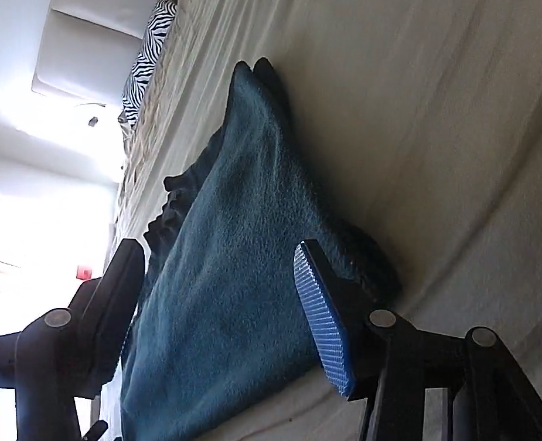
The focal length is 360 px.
**Question:** Seen from the camera, which is farther off, the point at column 452, row 276 or the point at column 2, row 247?
A. the point at column 452, row 276
B. the point at column 2, row 247
**Answer:** B. the point at column 2, row 247

**Question:** If I'm looking through this camera, how far away is the point at column 434, row 319?
A. 287 millimeters
B. 175 millimeters
C. 106 millimeters
D. 472 millimeters
**Answer:** C. 106 millimeters

**Question:** Compute the depth of the point at column 69, row 29 in camera coordinates.
A. 1485 millimeters
B. 2967 millimeters
C. 11848 millimeters
D. 5929 millimeters
**Answer:** A. 1485 millimeters

**Question:** Work out how far the point at column 44, row 158 is from the camera's viewpoint.
A. 1464 millimeters
B. 2170 millimeters
**Answer:** B. 2170 millimeters

**Question:** Identify whichever of the point at column 101, row 377 and the point at column 308, row 370 lies farther from the camera.
A. the point at column 308, row 370
B. the point at column 101, row 377
**Answer:** A. the point at column 308, row 370

